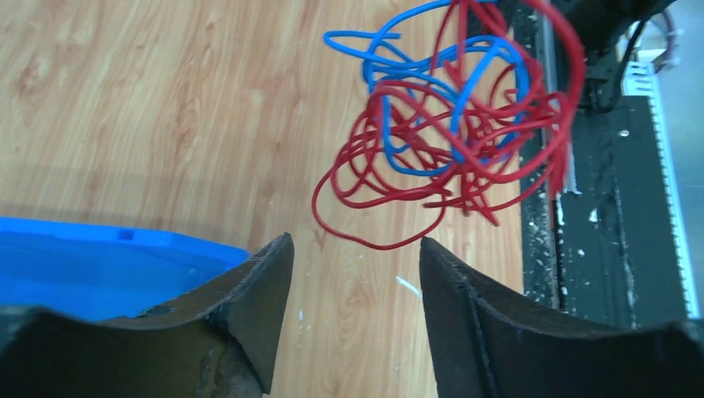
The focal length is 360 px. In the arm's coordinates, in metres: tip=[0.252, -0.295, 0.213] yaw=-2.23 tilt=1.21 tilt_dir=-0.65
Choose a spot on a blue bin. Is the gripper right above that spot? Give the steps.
Blue bin: at (96, 271)
Where the gripper would land: (360, 288)
Error right in the image ≈ -0.251 m
Error up in the image ≈ 0.012 m
Image right, in the arm's axes = (cos(yaw), sin(yaw)) = (cos(-2.23), sin(-2.23)) = (-0.612, -0.790)
Image up, in the arm's axes = (-sin(yaw), cos(yaw)) = (0.790, -0.612)
Move = error right × image right + error up × image up = -0.251 × (-0.612, -0.790) + 0.012 × (0.790, -0.612) = (0.163, 0.191) m
New position = tip + move = (0.252, -0.295) + (0.163, 0.191) = (0.415, -0.104) m
Distance to move = √(0.163² + 0.191²) = 0.251 m
Lined up (within 0.02 m)? 0.251 ≥ 0.02, so no
